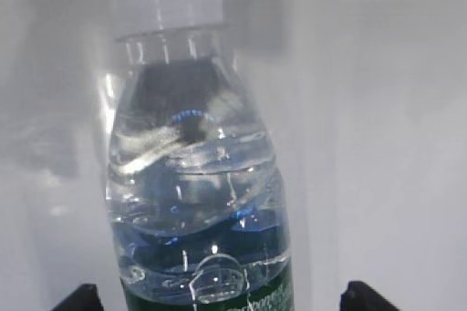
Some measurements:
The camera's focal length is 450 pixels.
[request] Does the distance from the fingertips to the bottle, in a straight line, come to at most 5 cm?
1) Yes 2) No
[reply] 1) Yes
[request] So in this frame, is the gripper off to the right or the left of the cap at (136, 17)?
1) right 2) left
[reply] 1) right
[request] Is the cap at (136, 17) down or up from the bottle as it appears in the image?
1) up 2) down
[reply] 1) up
